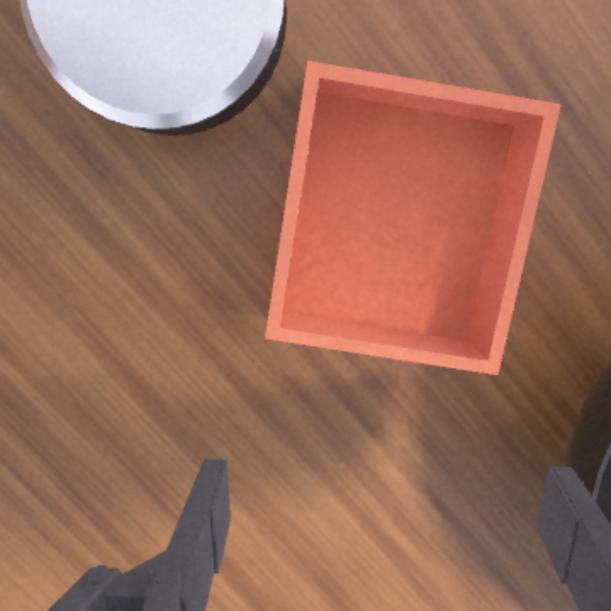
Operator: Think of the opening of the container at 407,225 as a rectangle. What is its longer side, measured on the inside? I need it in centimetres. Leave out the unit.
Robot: 8.5
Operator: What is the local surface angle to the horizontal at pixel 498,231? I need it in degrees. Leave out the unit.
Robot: 88
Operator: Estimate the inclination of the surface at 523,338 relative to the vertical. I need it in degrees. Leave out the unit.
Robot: 90
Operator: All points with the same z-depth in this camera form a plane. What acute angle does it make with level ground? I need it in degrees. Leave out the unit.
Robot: 11
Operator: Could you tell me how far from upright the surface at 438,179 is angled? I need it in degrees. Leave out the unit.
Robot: 90
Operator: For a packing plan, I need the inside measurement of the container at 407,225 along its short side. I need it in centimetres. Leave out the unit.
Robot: 7.5
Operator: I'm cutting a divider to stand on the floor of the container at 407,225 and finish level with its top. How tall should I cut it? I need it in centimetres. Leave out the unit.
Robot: 2.9
